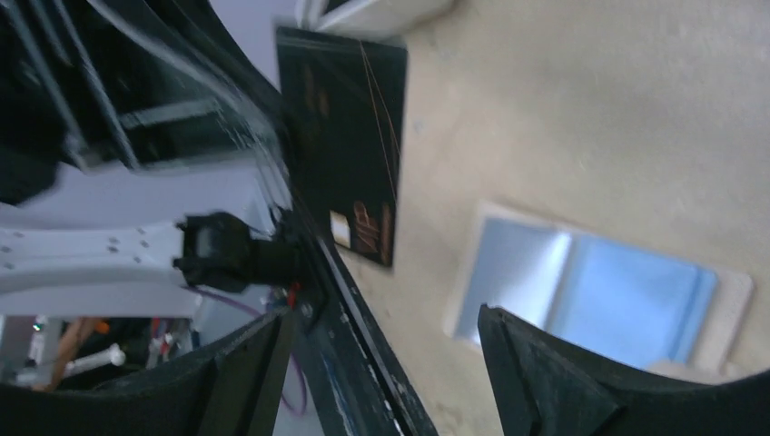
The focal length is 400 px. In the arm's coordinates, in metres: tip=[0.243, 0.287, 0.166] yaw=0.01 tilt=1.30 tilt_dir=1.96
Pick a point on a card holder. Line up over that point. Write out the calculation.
Card holder: pixel (617, 291)
Going straight down, the gripper lands at: (583, 309)
Offset right in the image ~ 0.021 m
Offset up in the image ~ 0.009 m
Image right, in the arm's axes = (cos(yaw), sin(yaw)) = (cos(0.01), sin(0.01)) = (1.000, 0.010)
Image up, in the arm's axes = (-sin(yaw), cos(yaw)) = (-0.010, 1.000)
Move = offset right * image right + offset up * image up = 0.021 * (1.000, 0.010) + 0.009 * (-0.010, 1.000) = (0.021, 0.009) m
New position = tip + move = (0.243, 0.287) + (0.021, 0.009) = (0.264, 0.296) m
Length of the move = sqrt(0.021**2 + 0.009**2) = 0.023 m
Lined up before moving (within 0.02 m)? 0.023 >= 0.02, so no
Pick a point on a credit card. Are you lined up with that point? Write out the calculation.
Credit card: pixel (350, 135)
Going straight down, the gripper lands at: (583, 309)
Offset right in the image ~ 0.002 m
Offset up in the image ~ 0.060 m
Image right, in the arm's axes = (cos(yaw), sin(yaw)) = (cos(0.01), sin(0.01)) = (1.000, 0.010)
Image up, in the arm's axes = (-sin(yaw), cos(yaw)) = (-0.010, 1.000)
Move = offset right * image right + offset up * image up = 0.002 * (1.000, 0.010) + 0.060 * (-0.010, 1.000) = (0.001, 0.060) m
New position = tip + move = (0.243, 0.287) + (0.001, 0.060) = (0.244, 0.347) m
Length of the move = sqrt(0.001**2 + 0.060**2) = 0.060 m
Lined up (within 0.02 m)? 0.060 >= 0.02, so no
